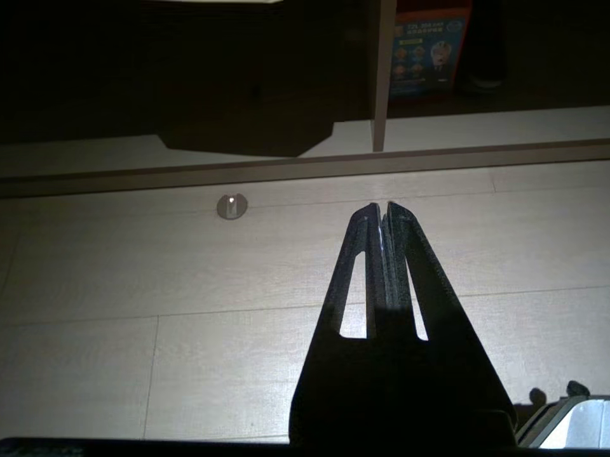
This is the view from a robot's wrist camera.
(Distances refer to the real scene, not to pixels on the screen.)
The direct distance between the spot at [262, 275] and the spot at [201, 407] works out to 235 millimeters.
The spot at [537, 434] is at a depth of 394 millimeters.
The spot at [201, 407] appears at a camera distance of 679 millimeters.
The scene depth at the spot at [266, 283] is 747 millimeters.
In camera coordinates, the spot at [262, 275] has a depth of 755 millimeters.
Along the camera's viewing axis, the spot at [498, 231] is 729 millimeters out.
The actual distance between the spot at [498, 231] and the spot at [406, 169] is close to 207 millimeters.
